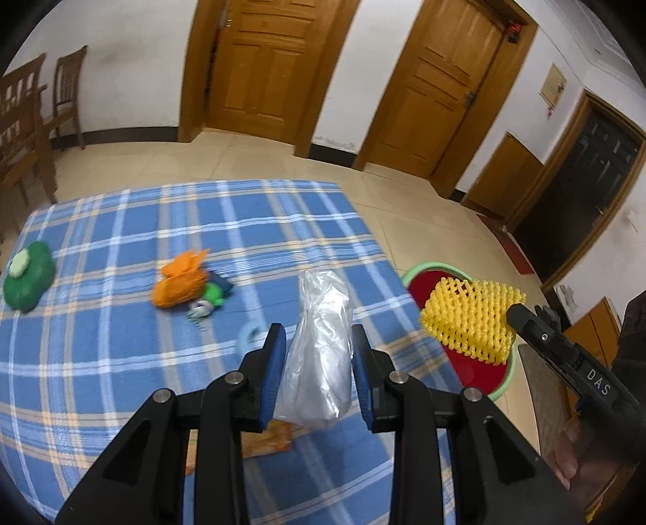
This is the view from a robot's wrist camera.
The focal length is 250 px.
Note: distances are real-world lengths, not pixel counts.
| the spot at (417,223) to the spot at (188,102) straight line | 1.797m |
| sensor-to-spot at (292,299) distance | 0.245m |
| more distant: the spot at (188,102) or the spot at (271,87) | the spot at (271,87) |
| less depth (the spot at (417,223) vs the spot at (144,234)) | the spot at (144,234) |
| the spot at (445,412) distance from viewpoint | 0.061m |
